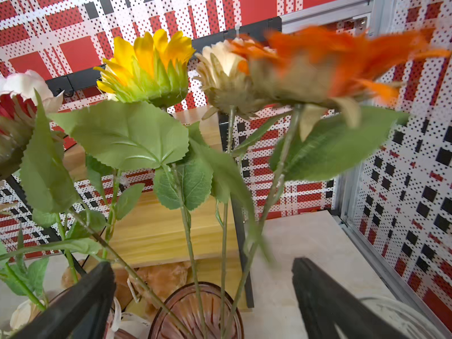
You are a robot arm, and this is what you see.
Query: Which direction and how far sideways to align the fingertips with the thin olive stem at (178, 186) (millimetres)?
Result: left: 24
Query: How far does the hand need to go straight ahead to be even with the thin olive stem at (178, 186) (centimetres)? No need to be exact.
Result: 9
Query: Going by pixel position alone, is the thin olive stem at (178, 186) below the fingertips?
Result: no
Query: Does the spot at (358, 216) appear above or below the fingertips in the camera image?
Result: above
